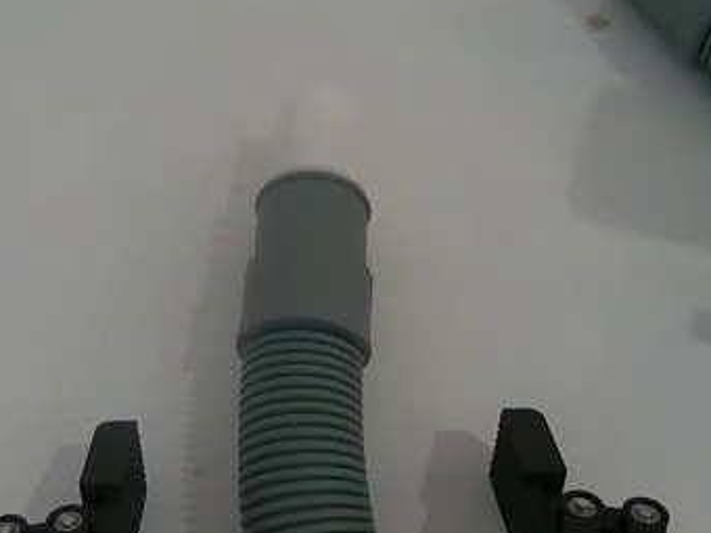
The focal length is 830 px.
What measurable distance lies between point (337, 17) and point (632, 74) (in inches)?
3.35

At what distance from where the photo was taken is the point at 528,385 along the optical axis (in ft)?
0.591

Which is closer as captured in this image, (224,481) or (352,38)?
(224,481)

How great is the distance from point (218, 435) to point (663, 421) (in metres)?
0.096

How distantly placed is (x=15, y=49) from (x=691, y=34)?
192mm

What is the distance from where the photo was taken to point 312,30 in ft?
0.815

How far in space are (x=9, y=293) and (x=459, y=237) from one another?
0.368 ft

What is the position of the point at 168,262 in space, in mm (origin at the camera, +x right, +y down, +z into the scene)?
(-47, -1, 205)

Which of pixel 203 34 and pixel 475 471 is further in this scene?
pixel 203 34

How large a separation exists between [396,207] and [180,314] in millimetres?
59

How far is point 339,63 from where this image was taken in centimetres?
23.9

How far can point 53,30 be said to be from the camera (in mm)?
256

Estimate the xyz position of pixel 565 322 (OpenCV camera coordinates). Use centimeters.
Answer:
(4.7, 1.3, 19.0)

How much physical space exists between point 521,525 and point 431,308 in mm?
56

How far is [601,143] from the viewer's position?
223 millimetres

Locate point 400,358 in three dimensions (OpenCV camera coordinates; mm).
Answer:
(10, 21, 182)

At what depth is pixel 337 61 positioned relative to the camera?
0.240 metres

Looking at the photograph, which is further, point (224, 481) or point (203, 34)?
point (203, 34)

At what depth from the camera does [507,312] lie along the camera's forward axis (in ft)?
0.625

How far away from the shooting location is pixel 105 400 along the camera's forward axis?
184 mm

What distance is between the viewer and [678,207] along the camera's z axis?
0.694 feet
